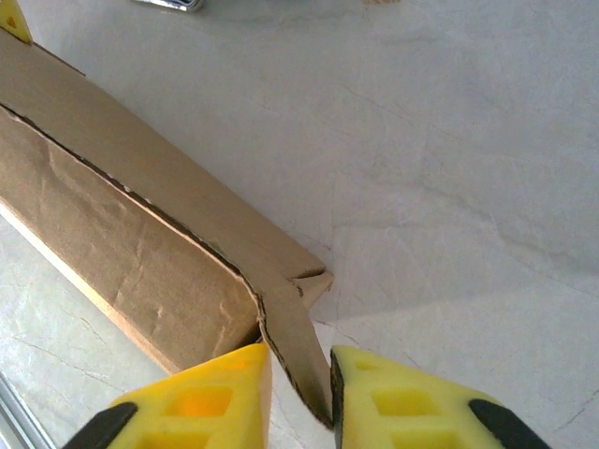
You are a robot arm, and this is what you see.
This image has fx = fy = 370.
Which of these is closer to the viewer: the paper box at <122, 244> or the spot at pixel <144, 428>?
Answer:
The spot at pixel <144, 428>.
Is the spot at pixel <547, 269> in front of the spot at pixel <124, 70>, as seen from the camera?
Answer:
Yes.
How far away from the viewer does the spot at pixel <141, 79> sit?
Answer:
0.329 meters.
Check: the spot at pixel <186, 408> nearer than 0.1 meters to camera?
Answer:
Yes.
Estimate depth: the spot at pixel <575, 159>.
Answer:
0.241 meters.
